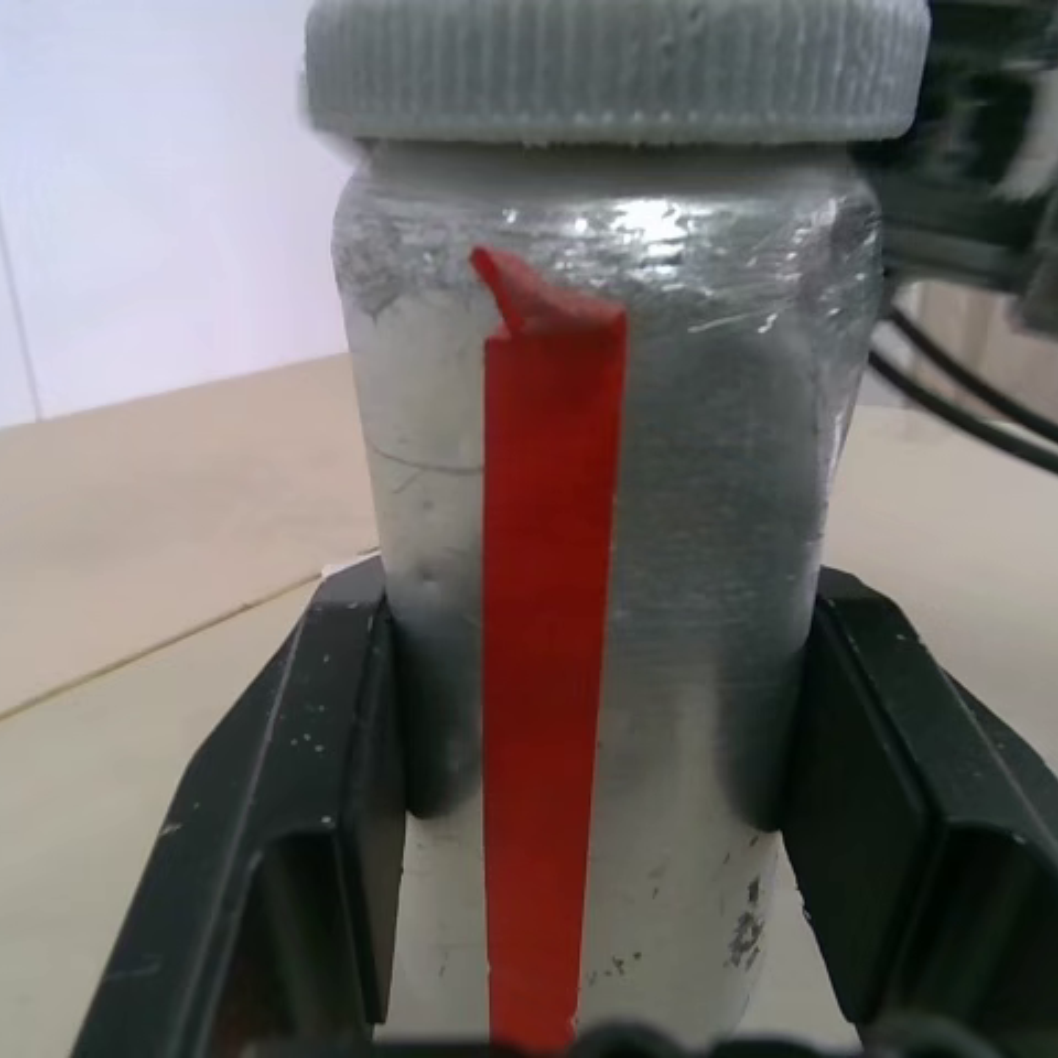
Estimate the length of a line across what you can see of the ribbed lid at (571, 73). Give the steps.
Real size ≈ 4.5 cm
Opposite edges: (305, 73), (920, 73)
Size in pixels = 920 − 305 = 615 px
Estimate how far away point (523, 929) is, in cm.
7.9
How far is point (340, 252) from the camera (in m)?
0.068
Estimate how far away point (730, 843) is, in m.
0.081
